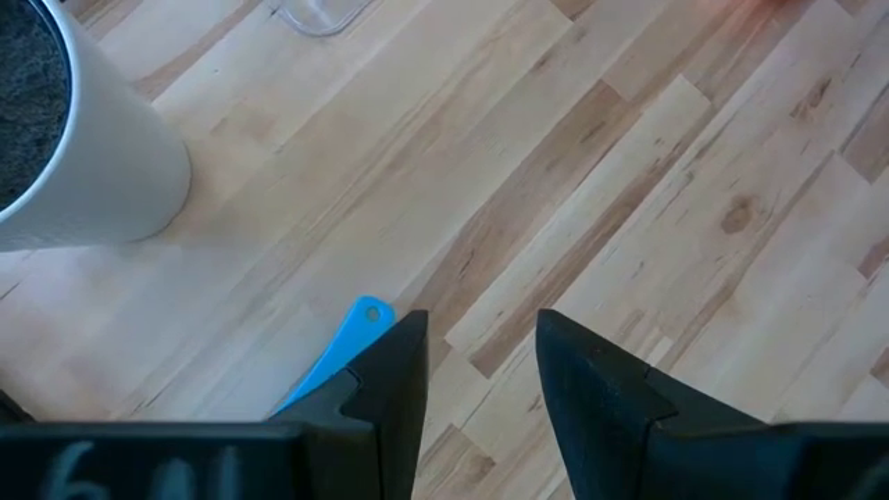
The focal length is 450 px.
Query: sideways + vertical offset from gripper axis to the white plant pot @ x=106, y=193
Result: It needs 7.1 inches to the left and 0.3 inches up.
Query: Along the gripper's pointing direction, how far is the fingertip plane from the white plant pot?
Result: Approx. 4.7 inches.
